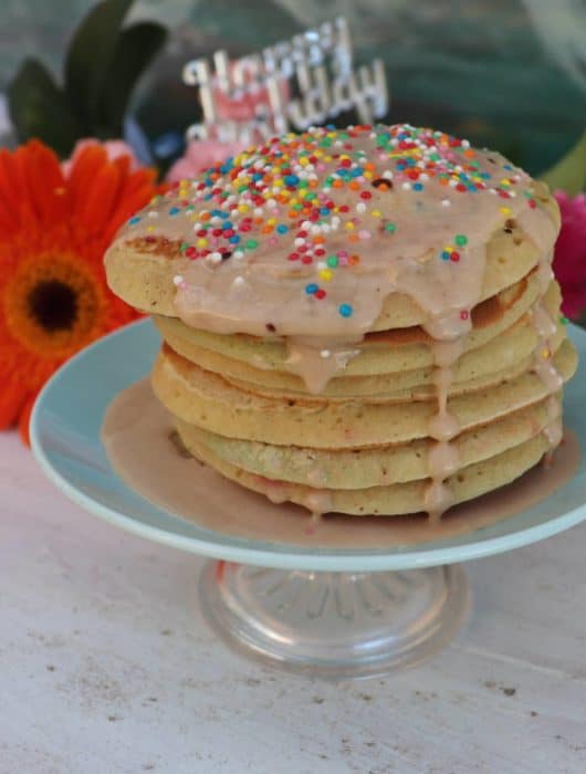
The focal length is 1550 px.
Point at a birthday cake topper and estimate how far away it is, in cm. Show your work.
Pixel: (285, 86)
Endpoints: (201, 102), (383, 71)
Span in pixels = sqrt((383 - 201)^2 + (102 - 71)^2) = 185 px
True span ≈ 7.4 cm
Distance = focal length * true span / span in pixels = 1550 * 7.4 / 185 = 62.0 cm
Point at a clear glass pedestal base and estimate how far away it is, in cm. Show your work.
Pixel: (335, 615)
Endpoints: (205, 613), (461, 619)
Span in pixels = sqrt((461 - 205)^2 + (619 - 613)^2) = 256 px
True span ≈ 7.8 cm
Distance = focal length * true span / span in pixels = 1550 * 7.8 / 256 = 47.2 cm
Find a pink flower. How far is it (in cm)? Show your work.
Pixel: (202, 157)
Endpoints: (167, 174), (242, 143)
Span in pixels = sqrt((242 - 167)^2 + (174 - 143)^2) = 81 px
True span ≈ 3.2 cm
Distance = focal length * true span / span in pixels = 1550 * 3.2 / 81 = 61.2 cm
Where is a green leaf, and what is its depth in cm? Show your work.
Pixel: (128, 71)
Endpoints: (104, 126), (148, 22)
Span in pixels = sqrt((148 - 104)^2 + (126 - 22)^2) = 113 px
True span ≈ 4.6 cm
Distance = focal length * true span / span in pixels = 1550 * 4.6 / 113 = 63.1 cm
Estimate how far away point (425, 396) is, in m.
0.418
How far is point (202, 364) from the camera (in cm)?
42.8
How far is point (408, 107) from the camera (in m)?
0.683
